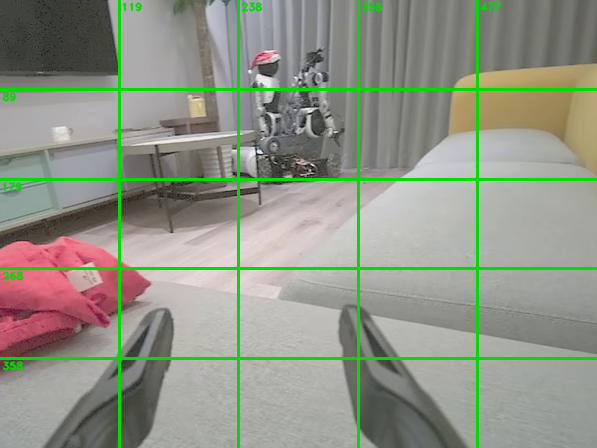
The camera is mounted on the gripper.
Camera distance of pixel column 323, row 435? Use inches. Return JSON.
{"value_in": 10.2}
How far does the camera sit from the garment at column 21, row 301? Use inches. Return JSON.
{"value_in": 14.6}
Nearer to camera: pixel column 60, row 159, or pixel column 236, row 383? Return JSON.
{"value": "pixel column 236, row 383"}
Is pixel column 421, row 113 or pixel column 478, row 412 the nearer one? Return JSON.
{"value": "pixel column 478, row 412"}
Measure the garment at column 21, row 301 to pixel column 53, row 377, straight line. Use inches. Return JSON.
{"value_in": 3.4}
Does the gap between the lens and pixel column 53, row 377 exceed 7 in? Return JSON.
{"value": true}
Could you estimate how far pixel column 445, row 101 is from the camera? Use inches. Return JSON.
{"value_in": 139.4}
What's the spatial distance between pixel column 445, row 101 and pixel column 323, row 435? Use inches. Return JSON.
{"value_in": 142.9}
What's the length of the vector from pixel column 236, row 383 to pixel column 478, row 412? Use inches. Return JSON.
{"value_in": 7.0}
